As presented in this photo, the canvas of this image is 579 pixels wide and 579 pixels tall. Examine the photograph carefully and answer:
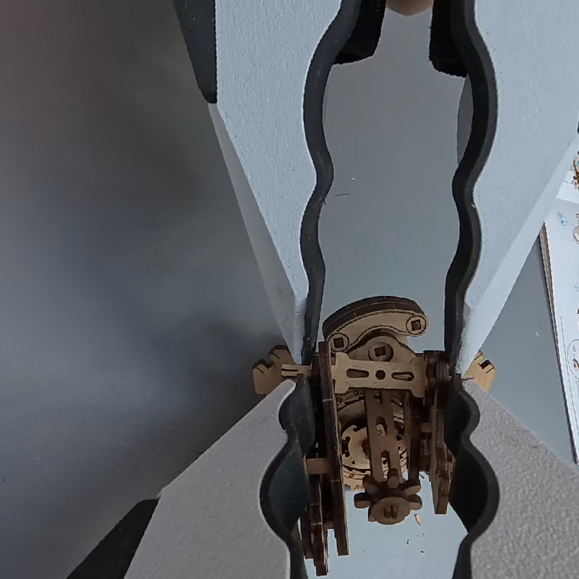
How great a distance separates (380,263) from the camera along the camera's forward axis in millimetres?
243

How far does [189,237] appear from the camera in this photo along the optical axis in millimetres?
206

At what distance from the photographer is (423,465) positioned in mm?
147

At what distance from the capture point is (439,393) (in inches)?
5.57

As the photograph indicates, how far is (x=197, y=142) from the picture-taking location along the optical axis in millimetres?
221

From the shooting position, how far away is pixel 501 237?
0.126 meters
